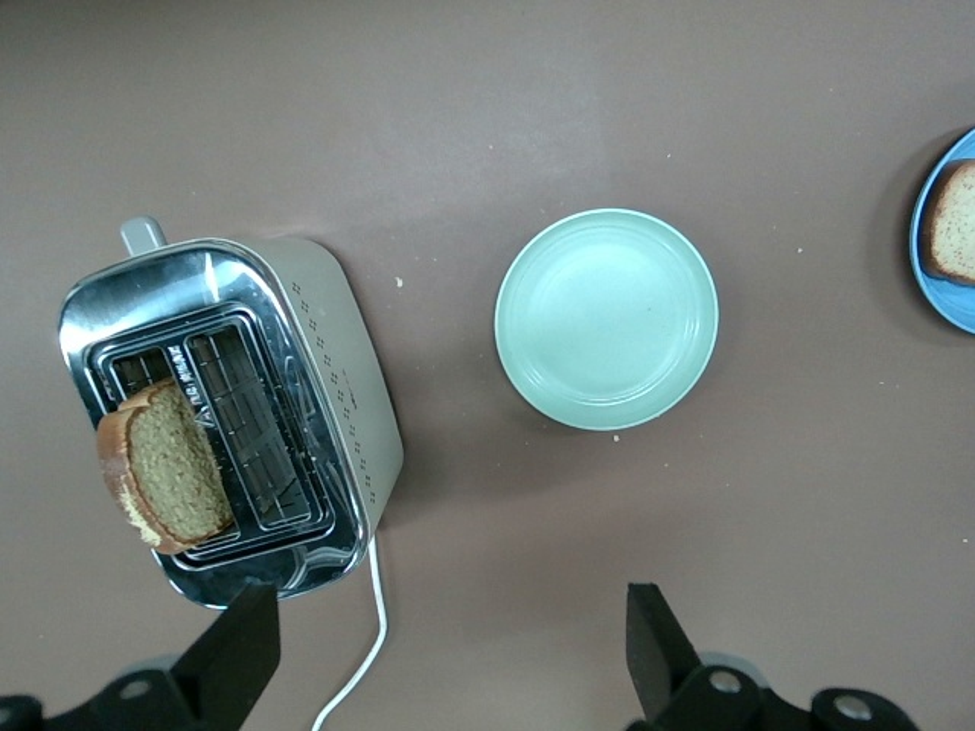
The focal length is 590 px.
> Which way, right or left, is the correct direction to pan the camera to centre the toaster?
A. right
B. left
B.
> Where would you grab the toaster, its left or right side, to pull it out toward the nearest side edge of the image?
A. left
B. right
A.
